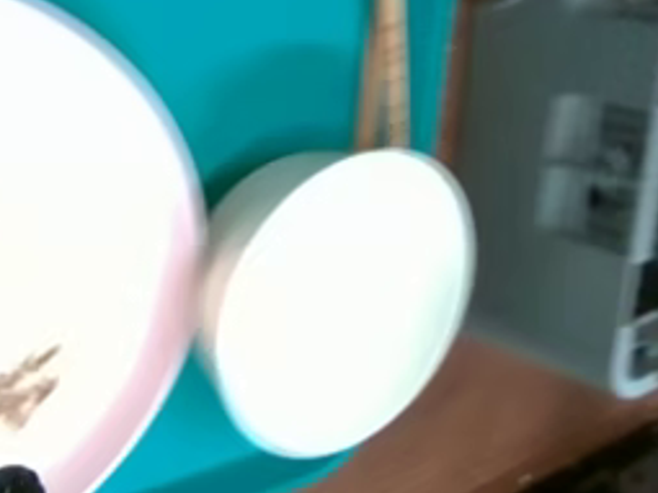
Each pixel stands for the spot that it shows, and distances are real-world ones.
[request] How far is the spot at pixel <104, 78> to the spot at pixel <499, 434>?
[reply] 326 mm
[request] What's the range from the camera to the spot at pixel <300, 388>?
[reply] 322 mm
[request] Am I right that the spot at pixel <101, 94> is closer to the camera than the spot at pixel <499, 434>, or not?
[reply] Yes
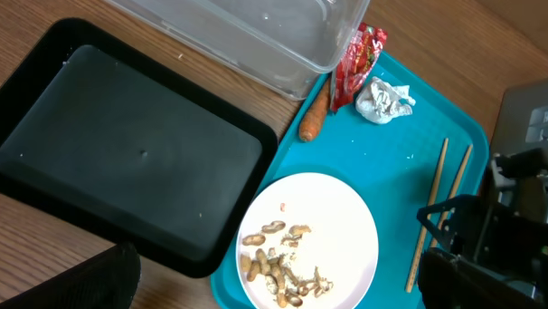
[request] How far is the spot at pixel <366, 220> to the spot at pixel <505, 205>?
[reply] 151 mm
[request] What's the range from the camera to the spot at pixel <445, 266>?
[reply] 81 mm
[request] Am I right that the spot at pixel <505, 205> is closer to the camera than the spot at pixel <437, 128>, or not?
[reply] Yes
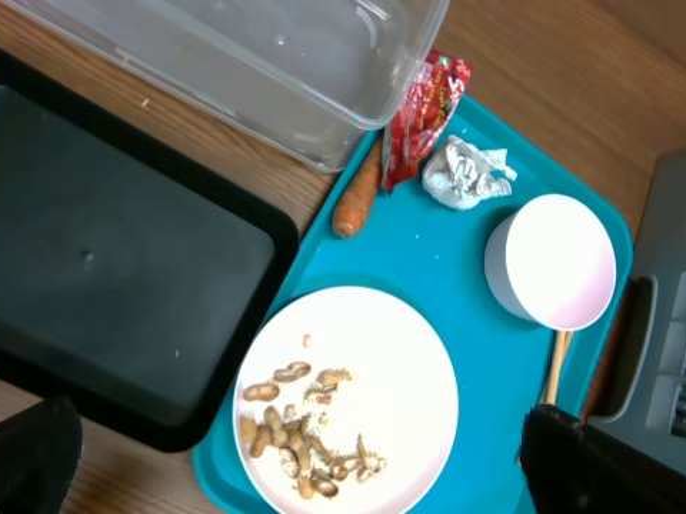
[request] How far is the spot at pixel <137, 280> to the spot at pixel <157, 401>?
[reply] 91 mm
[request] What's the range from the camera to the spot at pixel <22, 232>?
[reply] 313 mm
